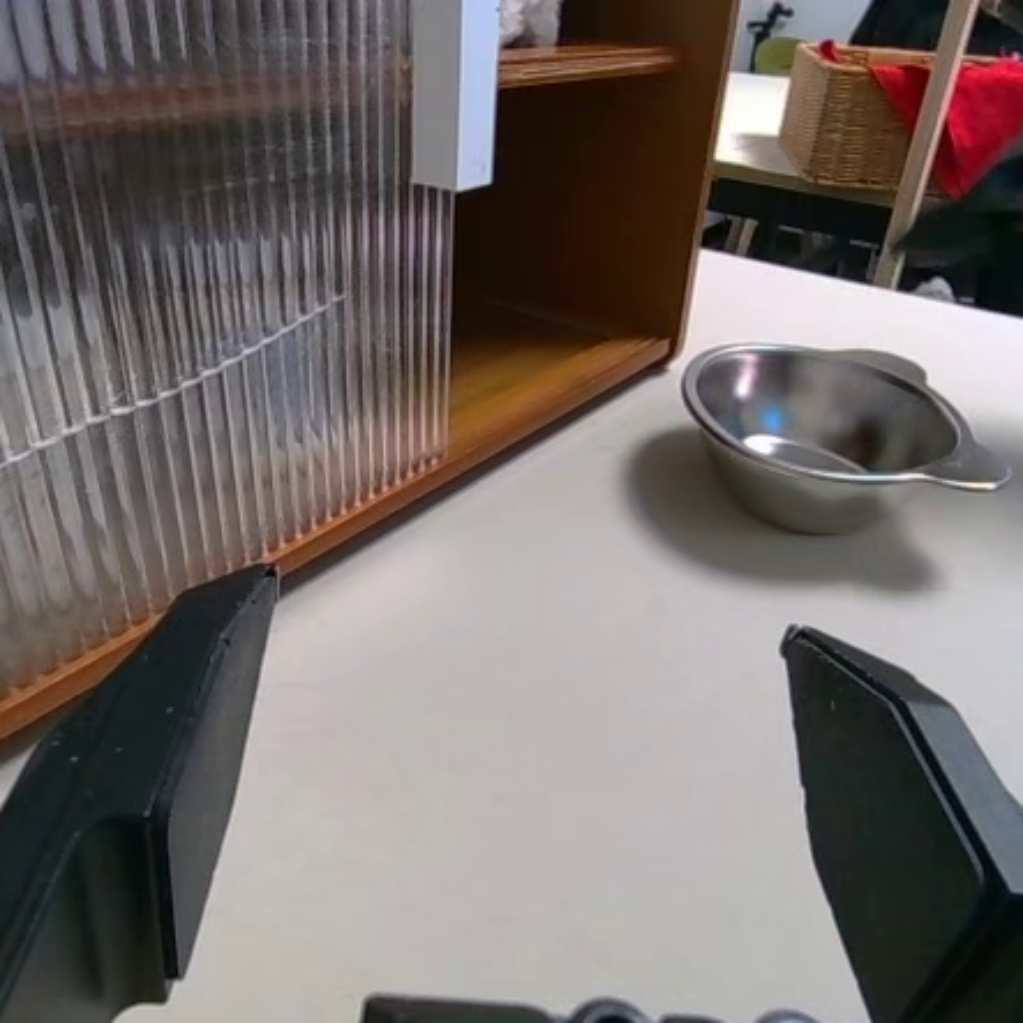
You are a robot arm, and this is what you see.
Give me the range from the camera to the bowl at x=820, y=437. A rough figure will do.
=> The bowl at x=820, y=437 sits about 43 cm away.
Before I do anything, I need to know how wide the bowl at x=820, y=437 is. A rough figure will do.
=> About 11 cm, judging by the image.
